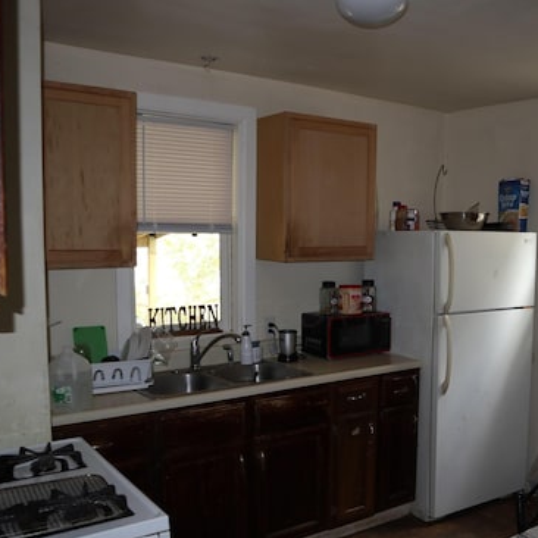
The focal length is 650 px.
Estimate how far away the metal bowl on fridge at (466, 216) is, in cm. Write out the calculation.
Edges: (443, 226), (487, 213)
True span ≈ 26.9 cm
Span in pixels = √((487 − 443)² + (226 − 213)²) = 46 px
Depth = focal length × true span ÷ span in pixels = 650 × 26.9 ÷ 46 = 380.1 cm
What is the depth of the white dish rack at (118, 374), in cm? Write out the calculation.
Edges: (92, 378), (152, 374)
True span ≈ 27.9 cm
Span in pixels = √((152 − 92)² + (378 − 374)²) = 60 px
Depth = focal length × true span ÷ span in pixels = 650 × 27.9 ÷ 60 = 302.2 cm
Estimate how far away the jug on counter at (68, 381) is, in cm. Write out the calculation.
Edges: (70, 349), (70, 412)
True span ≈ 26.4 cm
Span in pixels = 412 − 349 = 63 px
Depth = focal length × true span ÷ span in pixels = 650 × 26.4 ÷ 63 = 272.4 cm
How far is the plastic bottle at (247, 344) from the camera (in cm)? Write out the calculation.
Edges: (246, 324), (246, 364)
True span ≈ 22.4 cm
Span in pixels = 364 − 324 = 40 px
Depth = focal length × true span ÷ span in pixels = 650 × 22.4 ÷ 40 = 364.0 cm
